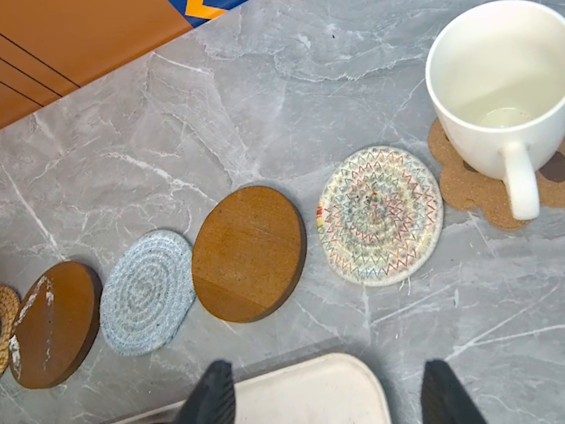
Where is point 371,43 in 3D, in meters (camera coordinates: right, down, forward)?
(0.088, -0.156, 0.396)

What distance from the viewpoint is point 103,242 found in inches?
19.25

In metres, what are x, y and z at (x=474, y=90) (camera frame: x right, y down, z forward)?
(0.132, -0.078, 0.272)

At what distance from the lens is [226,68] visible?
19.07 inches

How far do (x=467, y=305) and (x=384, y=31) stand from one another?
248mm

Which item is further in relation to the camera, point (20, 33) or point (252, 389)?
point (20, 33)

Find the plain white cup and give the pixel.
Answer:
(505, 91)

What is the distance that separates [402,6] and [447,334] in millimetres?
284

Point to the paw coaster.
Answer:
(465, 177)

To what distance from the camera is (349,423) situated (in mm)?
309

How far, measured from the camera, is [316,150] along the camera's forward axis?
0.391 metres

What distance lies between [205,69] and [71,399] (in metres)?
0.331

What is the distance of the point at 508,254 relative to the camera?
287mm

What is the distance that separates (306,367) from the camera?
32.8cm

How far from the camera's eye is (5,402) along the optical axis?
0.483 meters

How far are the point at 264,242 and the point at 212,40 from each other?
266 mm

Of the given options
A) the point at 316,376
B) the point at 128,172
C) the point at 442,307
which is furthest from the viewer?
the point at 128,172

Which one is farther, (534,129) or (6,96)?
(6,96)

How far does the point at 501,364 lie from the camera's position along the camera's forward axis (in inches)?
10.82

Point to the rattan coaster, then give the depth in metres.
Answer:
(3, 308), 0.523 metres
